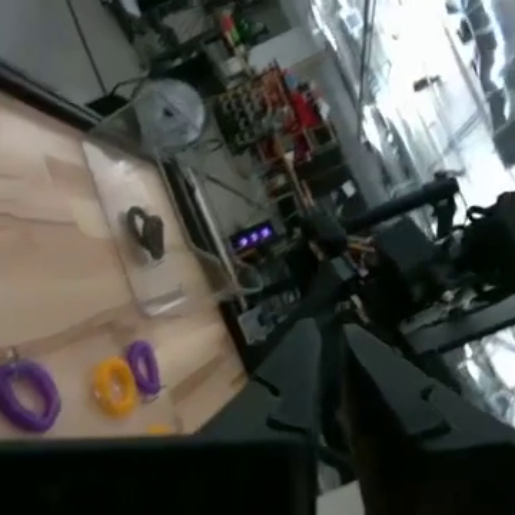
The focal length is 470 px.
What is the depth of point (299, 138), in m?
3.346
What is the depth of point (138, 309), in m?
0.581
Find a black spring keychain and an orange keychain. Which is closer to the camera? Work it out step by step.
Black spring keychain: pixel (143, 223), depth ~ 67.6 cm
Orange keychain: pixel (115, 385), depth ~ 45.5 cm
Compare the depths: 45.5 < 67.6
Closer to the camera: orange keychain
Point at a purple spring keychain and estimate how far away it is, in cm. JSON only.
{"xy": [29, 421], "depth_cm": 32.3}
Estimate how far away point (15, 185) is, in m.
0.452
